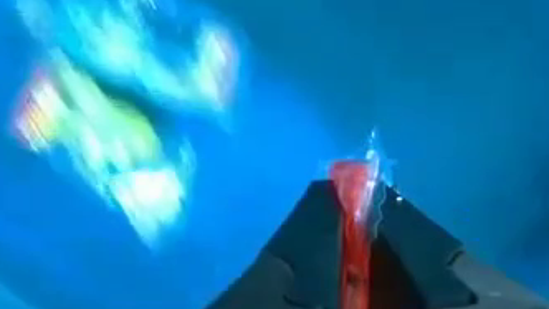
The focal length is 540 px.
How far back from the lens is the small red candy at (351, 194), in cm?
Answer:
9.9 centimeters
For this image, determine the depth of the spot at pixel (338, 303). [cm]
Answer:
6.4 centimeters
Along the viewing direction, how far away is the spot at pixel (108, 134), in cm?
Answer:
18.9 centimeters
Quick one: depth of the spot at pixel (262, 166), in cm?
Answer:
19.0 centimeters
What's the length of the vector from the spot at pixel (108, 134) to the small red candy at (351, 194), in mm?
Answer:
116 millimeters
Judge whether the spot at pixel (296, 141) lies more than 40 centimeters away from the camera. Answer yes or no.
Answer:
no
